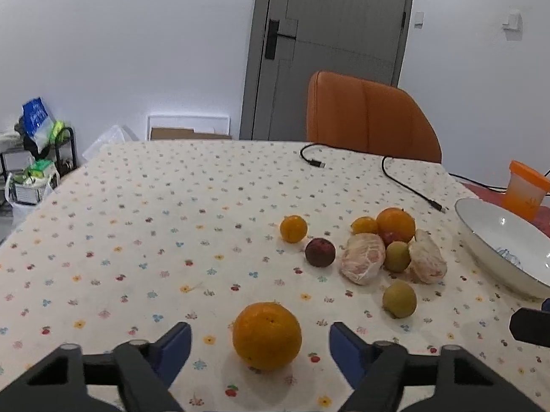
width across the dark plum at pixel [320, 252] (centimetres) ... 2.6
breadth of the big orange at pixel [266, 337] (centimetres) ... 4.0
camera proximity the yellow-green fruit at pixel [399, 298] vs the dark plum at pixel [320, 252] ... yellow-green fruit
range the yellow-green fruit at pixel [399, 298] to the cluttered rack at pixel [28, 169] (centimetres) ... 179.5
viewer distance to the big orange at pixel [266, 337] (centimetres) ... 16.2
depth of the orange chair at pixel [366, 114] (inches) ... 28.6
